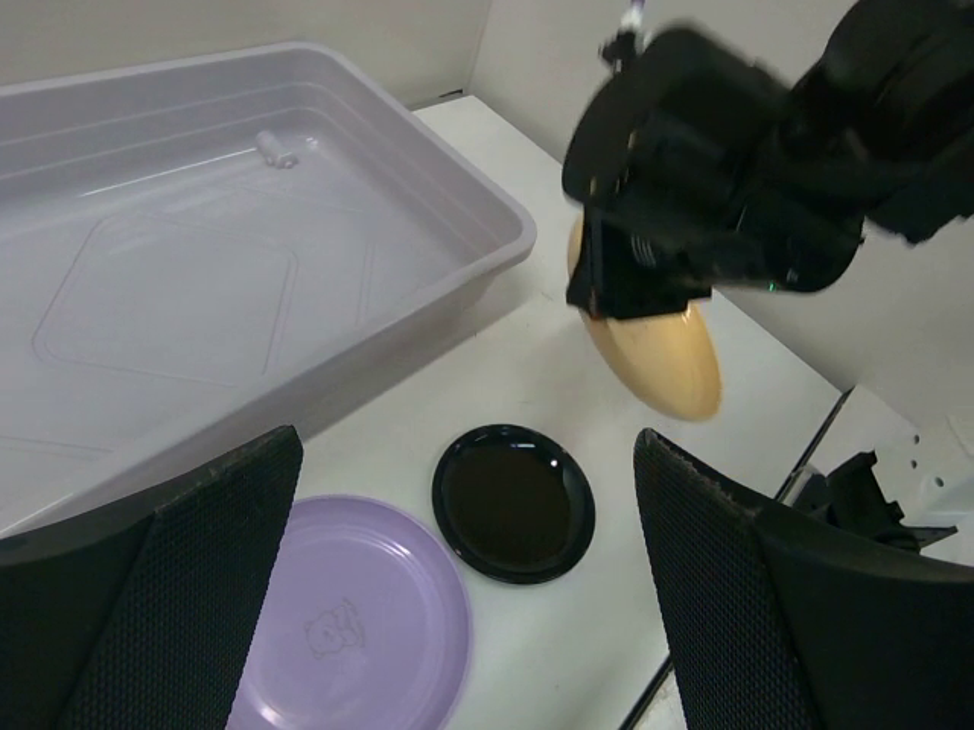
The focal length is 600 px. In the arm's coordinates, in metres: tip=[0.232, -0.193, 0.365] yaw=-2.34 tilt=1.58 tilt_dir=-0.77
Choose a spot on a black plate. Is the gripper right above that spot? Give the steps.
Black plate: at (512, 498)
Spot straight below the gripper: (343, 705)
Gap right in the image ≈ 0.122 m
Gap up in the image ≈ 0.171 m
Image right, in the arm's axes = (cos(yaw), sin(yaw)) = (cos(-2.34), sin(-2.34)) = (-0.696, -0.718)
Image up, in the arm's axes = (-sin(yaw), cos(yaw)) = (0.718, -0.696)
Move = gap right × image right + gap up × image up = 0.122 × (-0.696, -0.718) + 0.171 × (0.718, -0.696) = (0.038, -0.207) m
Target = tip + move = (0.232, -0.193) + (0.038, -0.207) = (0.270, -0.400) m
Length of the move = √(0.038² + (-0.207)²) = 0.210 m
Lined up (within 0.02 m)? 0.210 ≥ 0.02, so no
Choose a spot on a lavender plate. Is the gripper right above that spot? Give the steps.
Lavender plate: at (362, 639)
Spot straight below the gripper: (343, 705)
Gap right in the image ≈ 0.007 m
Gap up in the image ≈ 0.043 m
Image right, in the arm's axes = (cos(yaw), sin(yaw)) = (cos(-2.34), sin(-2.34)) = (-0.696, -0.718)
Image up, in the arm's axes = (-sin(yaw), cos(yaw)) = (0.718, -0.696)
Move = gap right × image right + gap up × image up = 0.007 × (-0.696, -0.718) + 0.043 × (0.718, -0.696) = (0.026, -0.035) m
Target = tip + move = (0.232, -0.193) + (0.026, -0.035) = (0.258, -0.228) m
Length of the move = √(0.026² + (-0.035)²) = 0.044 m
Lined up (within 0.02 m)? 0.044 ≥ 0.02, so no
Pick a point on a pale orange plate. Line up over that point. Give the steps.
Pale orange plate: at (661, 356)
Spot straight below the gripper: (343, 705)
Gap right in the image ≈ 0.202 m
Gap up in the image ≈ 0.233 m
Image right, in the arm's axes = (cos(yaw), sin(yaw)) = (cos(-2.34), sin(-2.34)) = (-0.696, -0.718)
Image up, in the arm's axes = (-sin(yaw), cos(yaw)) = (0.718, -0.696)
Move = gap right × image right + gap up × image up = 0.202 × (-0.696, -0.718) + 0.233 × (0.718, -0.696) = (0.027, -0.307) m
Target = tip + move = (0.232, -0.193) + (0.027, -0.307) = (0.259, -0.500) m
Length of the move = √(0.027² + (-0.307)²) = 0.308 m
Lined up before moving (within 0.02 m)? 0.308 ≥ 0.02, so no
